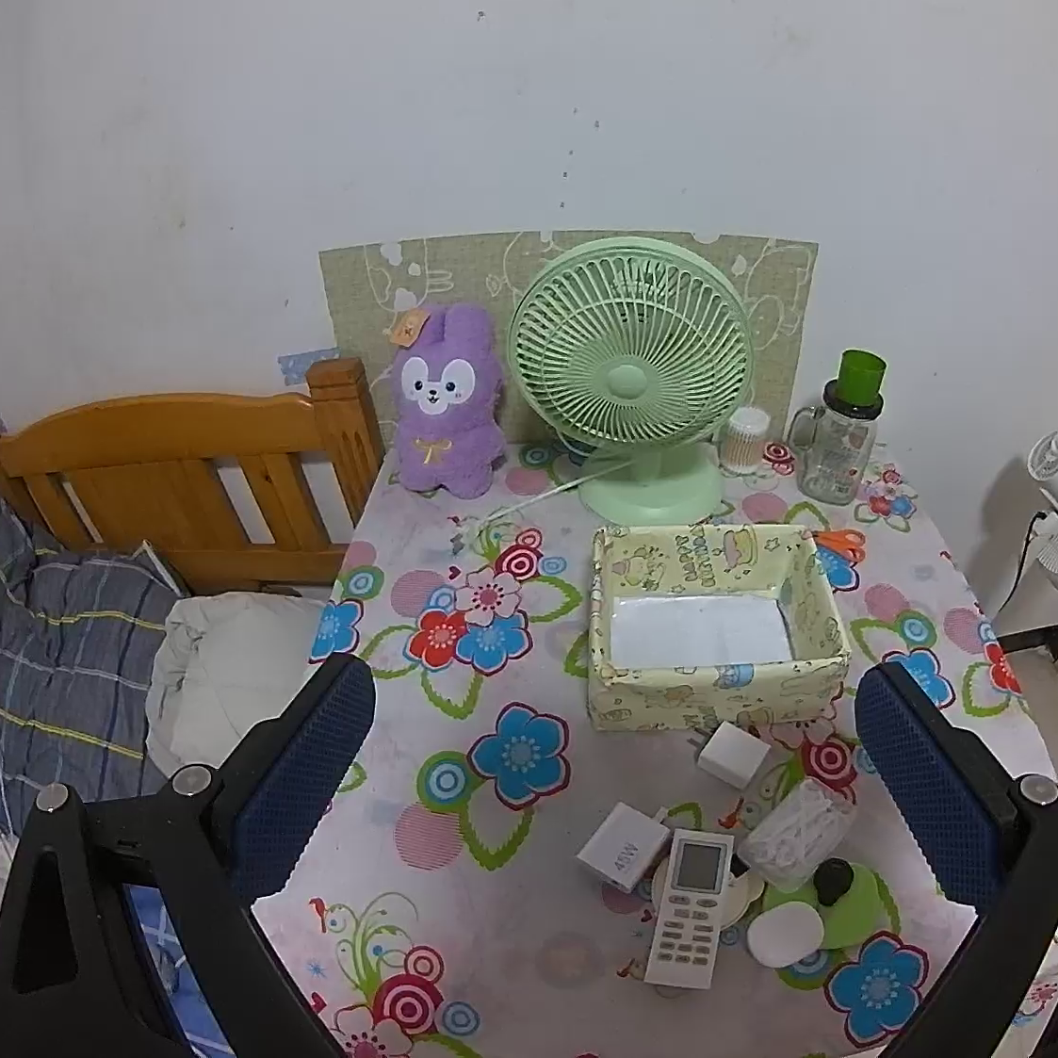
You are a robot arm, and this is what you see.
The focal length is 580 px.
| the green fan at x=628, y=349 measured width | 21.6 cm |
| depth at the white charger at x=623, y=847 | 35.8 cm |
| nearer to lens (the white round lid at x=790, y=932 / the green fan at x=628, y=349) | the white round lid |
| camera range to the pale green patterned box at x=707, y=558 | 52.8 cm |
